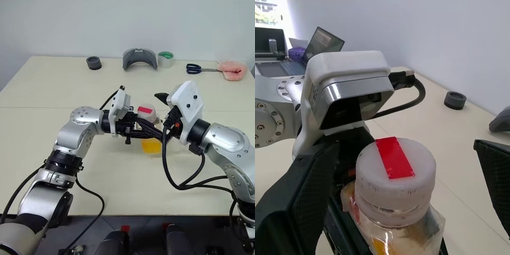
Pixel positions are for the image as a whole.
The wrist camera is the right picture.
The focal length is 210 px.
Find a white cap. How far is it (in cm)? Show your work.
Pixel: (418, 163)
Opposite edges: (356, 180), (434, 184)
Size in the image = sqrt((434 - 356)^2 + (184 - 180)^2) = 78 px
True size: about 3.5 cm
Distance from the camera = focal length * true size / size in the image = 210 * 3.5 / 78 = 9.4 cm
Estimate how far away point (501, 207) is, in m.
0.081
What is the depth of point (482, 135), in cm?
54.4
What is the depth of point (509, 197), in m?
0.076
